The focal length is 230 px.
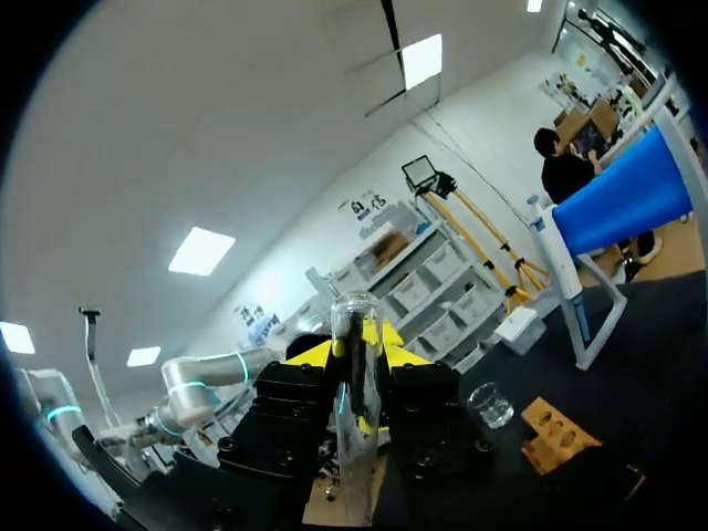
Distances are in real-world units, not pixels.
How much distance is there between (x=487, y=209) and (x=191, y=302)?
148.73 inches

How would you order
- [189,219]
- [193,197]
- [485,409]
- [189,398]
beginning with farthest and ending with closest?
[189,219]
[193,197]
[189,398]
[485,409]

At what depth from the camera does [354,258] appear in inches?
79.21

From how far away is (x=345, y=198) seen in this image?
8.656 feet

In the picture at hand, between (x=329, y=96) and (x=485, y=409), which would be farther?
(x=329, y=96)

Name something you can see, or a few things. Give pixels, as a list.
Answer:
- tube (356, 399)

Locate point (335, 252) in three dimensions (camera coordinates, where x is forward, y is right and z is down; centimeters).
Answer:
(257.3, -25.3, -6.4)

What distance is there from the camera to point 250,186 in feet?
6.287

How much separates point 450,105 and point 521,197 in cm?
155.3

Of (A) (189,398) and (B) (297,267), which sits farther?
(B) (297,267)

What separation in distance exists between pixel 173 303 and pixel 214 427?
75.81 inches

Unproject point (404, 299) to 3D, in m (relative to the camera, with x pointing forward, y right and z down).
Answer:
(1.832, 0.366, 0.327)

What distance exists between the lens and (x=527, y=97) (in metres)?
2.198

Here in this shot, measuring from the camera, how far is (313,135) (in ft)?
6.279

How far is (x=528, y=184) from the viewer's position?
211.0cm

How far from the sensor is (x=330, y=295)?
1969mm

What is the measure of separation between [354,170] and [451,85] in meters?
1.881

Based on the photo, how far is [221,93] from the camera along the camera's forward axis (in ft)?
3.390
